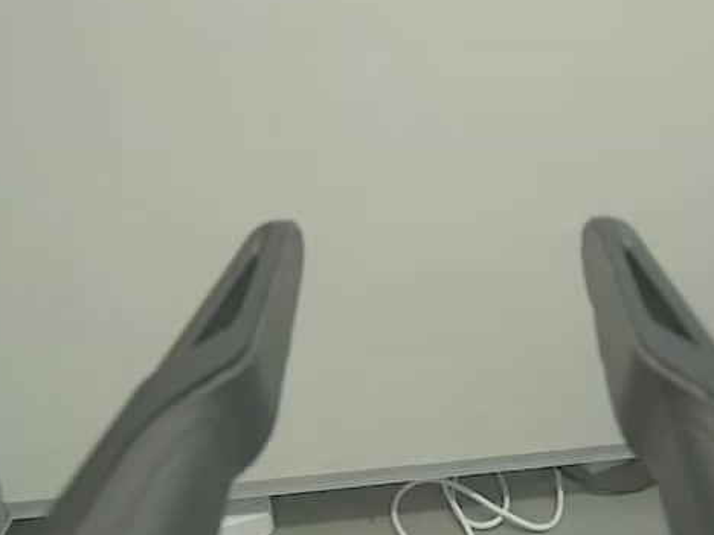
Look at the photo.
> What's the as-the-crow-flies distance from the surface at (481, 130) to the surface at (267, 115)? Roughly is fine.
20 centimeters
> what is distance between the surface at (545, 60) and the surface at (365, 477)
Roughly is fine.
48 centimeters
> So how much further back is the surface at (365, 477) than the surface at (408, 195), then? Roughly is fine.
13 centimeters
